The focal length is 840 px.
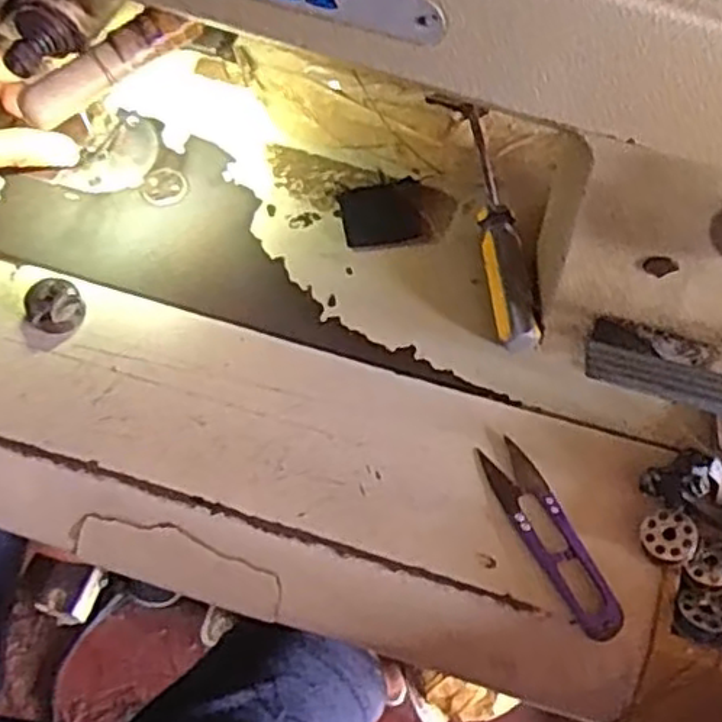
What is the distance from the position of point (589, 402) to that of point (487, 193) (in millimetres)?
143

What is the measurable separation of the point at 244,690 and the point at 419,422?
0.719 ft

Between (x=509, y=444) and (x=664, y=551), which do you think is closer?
(x=664, y=551)

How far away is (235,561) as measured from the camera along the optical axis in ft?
1.314

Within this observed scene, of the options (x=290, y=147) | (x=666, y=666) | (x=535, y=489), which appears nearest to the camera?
(x=666, y=666)

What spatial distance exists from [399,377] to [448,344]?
0.105 feet

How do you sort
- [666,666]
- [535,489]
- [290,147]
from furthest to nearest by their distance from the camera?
[290,147], [535,489], [666,666]

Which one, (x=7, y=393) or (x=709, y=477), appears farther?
(x=7, y=393)

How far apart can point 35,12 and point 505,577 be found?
317 millimetres

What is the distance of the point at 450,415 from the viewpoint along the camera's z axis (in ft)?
1.368

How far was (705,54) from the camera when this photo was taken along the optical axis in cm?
25.9

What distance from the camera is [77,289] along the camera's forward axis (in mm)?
453

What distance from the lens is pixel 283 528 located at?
0.395 meters

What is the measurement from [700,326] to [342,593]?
205 millimetres

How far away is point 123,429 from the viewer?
42.2cm

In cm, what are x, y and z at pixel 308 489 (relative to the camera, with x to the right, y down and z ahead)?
(-2.3, 6.0, 40.1)

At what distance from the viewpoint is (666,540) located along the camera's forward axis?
36.9 centimetres

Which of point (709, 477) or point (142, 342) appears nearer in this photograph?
point (709, 477)

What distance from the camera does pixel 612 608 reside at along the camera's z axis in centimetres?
35.8

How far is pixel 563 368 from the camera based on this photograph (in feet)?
1.396

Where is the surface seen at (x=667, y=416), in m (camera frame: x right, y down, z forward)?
(0.155, 0.028, 0.409)

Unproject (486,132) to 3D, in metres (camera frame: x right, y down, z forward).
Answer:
(0.078, -0.139, 0.507)

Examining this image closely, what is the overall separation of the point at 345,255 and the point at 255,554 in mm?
167
